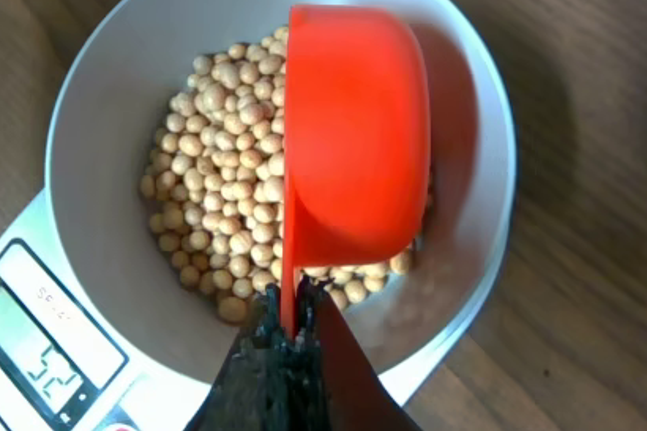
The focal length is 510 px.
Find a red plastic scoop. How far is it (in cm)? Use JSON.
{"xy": [357, 100], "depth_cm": 9.8}
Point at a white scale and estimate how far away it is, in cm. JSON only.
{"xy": [56, 382], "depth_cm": 19.0}
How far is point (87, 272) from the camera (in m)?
0.133
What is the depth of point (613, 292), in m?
0.185
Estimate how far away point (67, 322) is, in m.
0.192
